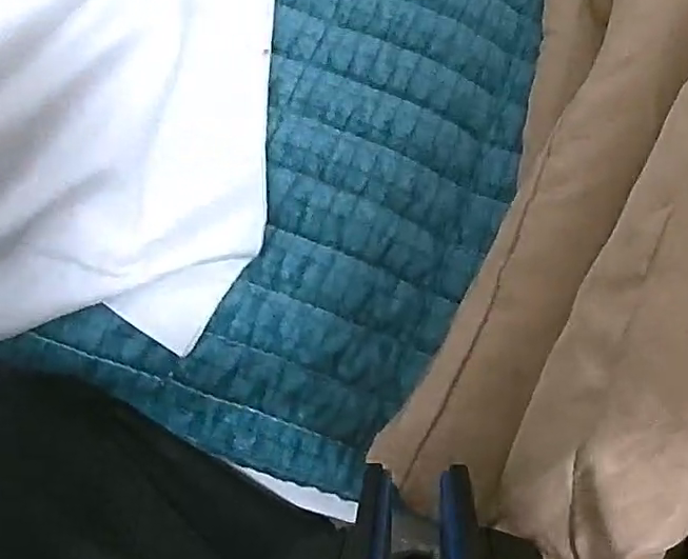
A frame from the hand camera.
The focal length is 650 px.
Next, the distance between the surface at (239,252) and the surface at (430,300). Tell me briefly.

Somewhere around 6.3 centimeters.

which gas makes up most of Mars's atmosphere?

Carbon dioxide

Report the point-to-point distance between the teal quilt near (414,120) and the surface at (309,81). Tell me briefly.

It comes to 3.8 centimeters.

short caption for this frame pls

Fabric items spread out, seen from the wrist cam

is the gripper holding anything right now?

Nothing clearly gripped, jaws apart by tan fabric

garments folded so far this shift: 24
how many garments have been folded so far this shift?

24 garments have been folded so far this shift.

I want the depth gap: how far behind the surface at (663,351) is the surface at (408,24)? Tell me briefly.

About 11.8 centimeters.

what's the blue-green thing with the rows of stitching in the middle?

It's a quilted bed cover.

